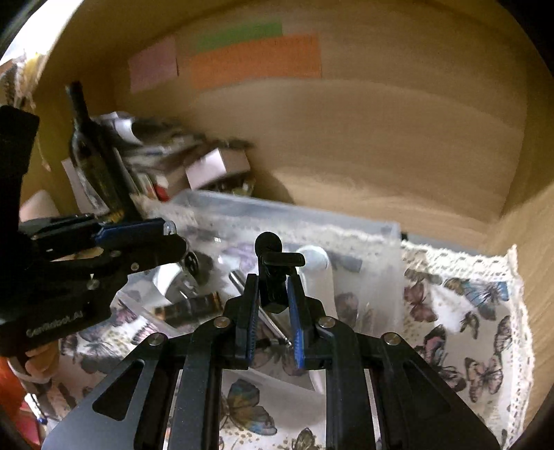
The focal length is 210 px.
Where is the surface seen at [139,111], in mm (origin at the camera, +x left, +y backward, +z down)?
(292, -340, -247)

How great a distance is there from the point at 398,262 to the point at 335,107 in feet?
0.671

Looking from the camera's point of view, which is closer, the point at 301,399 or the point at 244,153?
the point at 301,399

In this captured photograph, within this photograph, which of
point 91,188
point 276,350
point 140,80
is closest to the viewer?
point 276,350

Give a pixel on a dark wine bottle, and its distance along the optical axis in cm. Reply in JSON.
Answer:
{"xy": [93, 156], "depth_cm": 20.9}

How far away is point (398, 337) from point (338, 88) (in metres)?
0.268

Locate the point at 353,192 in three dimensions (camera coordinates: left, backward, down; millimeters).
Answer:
(-113, -301, -49)

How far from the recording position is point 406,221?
0.948 feet

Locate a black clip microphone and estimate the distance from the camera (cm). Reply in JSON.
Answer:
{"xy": [273, 263], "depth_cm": 12.3}

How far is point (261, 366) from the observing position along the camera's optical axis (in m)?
0.154

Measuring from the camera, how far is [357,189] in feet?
0.970

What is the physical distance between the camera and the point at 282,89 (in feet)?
0.813

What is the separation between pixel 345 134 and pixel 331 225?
0.122 meters

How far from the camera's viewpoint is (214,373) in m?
0.054

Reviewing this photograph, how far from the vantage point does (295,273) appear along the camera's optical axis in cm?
12.3

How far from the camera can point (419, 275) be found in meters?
0.212

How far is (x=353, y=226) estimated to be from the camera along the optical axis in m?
0.209

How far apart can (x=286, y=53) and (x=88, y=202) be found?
1.194 feet

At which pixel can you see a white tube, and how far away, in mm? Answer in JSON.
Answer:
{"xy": [313, 260], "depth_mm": 201}

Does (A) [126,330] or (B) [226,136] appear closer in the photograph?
(A) [126,330]
